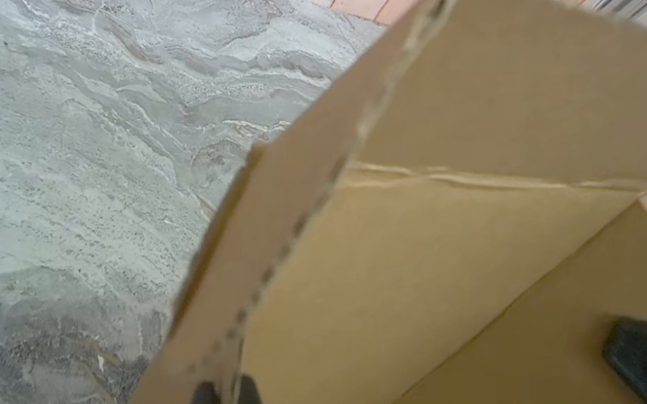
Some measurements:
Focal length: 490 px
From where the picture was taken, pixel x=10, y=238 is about 23.8 cm away.
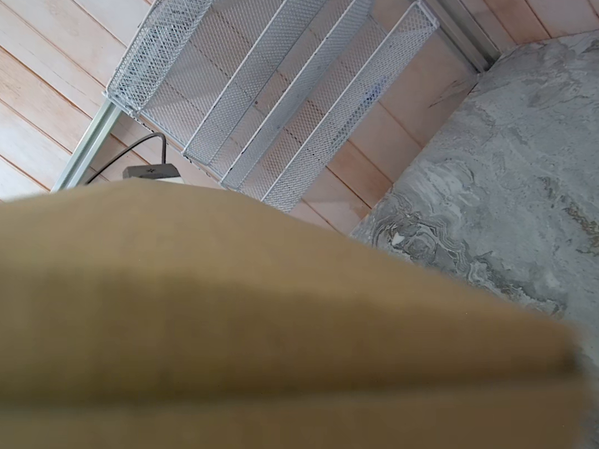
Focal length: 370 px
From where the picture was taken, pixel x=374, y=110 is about 68.9 cm away.
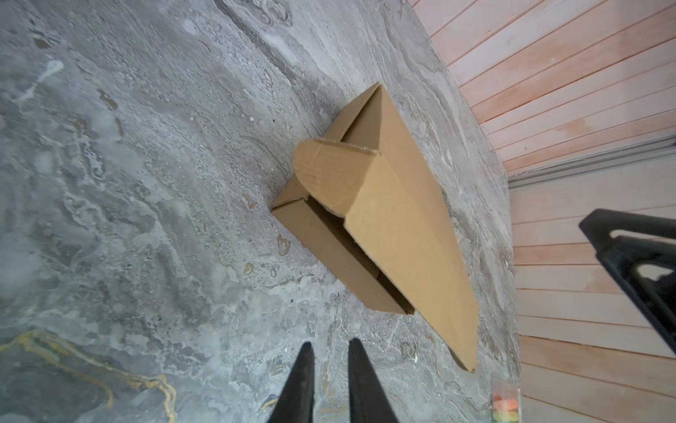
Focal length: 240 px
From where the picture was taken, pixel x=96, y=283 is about 12.3 cm away.
